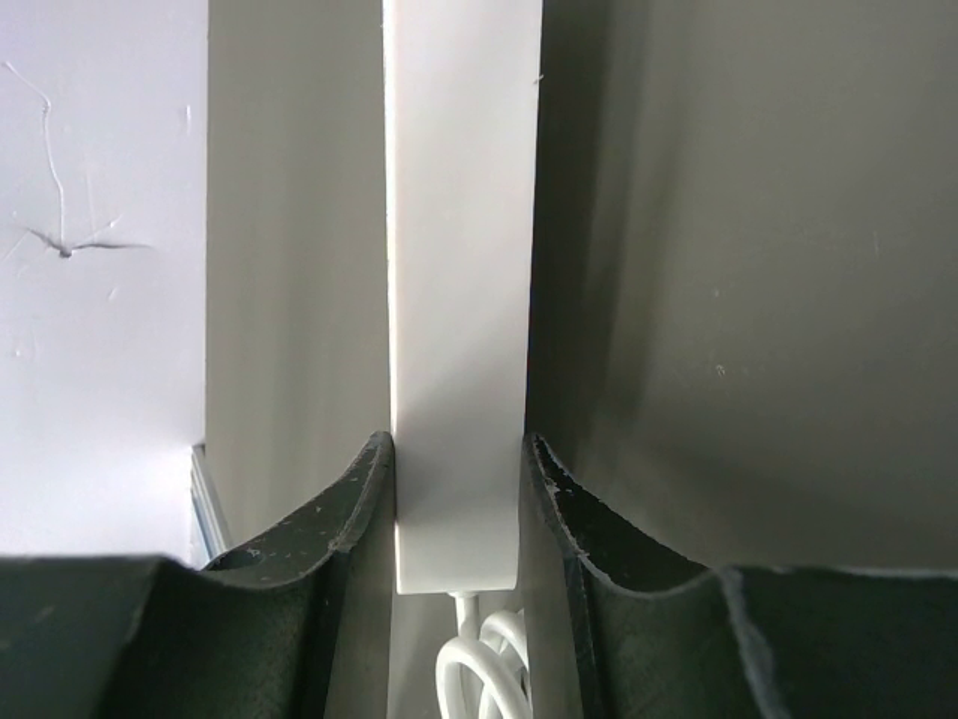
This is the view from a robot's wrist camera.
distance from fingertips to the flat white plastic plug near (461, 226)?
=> About 55 millimetres straight-line.
